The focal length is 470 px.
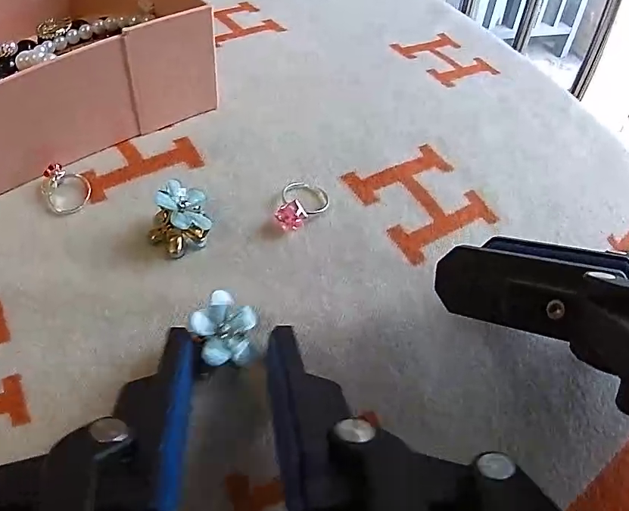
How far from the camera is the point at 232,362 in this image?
12.7 centimetres

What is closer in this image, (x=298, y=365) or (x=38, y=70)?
(x=298, y=365)

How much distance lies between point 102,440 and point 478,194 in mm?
158

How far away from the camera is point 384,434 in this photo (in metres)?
0.082

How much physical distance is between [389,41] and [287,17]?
6.0 cm

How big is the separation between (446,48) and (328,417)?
0.227m

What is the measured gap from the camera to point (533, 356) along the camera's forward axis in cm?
14.1

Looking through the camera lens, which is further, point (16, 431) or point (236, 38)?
point (236, 38)

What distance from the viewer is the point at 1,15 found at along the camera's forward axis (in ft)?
0.632

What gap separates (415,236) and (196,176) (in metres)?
0.083

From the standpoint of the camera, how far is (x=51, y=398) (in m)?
0.113

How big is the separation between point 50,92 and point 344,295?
12.2cm

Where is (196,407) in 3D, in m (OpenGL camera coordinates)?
(-0.031, -0.042, -0.120)

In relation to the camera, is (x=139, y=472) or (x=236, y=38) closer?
(x=139, y=472)

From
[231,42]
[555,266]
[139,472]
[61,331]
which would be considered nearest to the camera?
[139,472]

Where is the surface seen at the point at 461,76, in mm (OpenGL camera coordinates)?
(82, 93, -228)

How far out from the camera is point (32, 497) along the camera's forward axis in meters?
0.059

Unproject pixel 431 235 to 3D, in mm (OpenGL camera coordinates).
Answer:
(42, 7, -164)

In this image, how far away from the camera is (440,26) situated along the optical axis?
0.260 metres

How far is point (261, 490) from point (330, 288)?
6.5cm

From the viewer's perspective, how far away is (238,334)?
124 mm

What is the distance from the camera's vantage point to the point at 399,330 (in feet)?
0.464

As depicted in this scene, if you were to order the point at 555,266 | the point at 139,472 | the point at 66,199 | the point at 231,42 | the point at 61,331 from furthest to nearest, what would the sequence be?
the point at 231,42 → the point at 66,199 → the point at 61,331 → the point at 555,266 → the point at 139,472
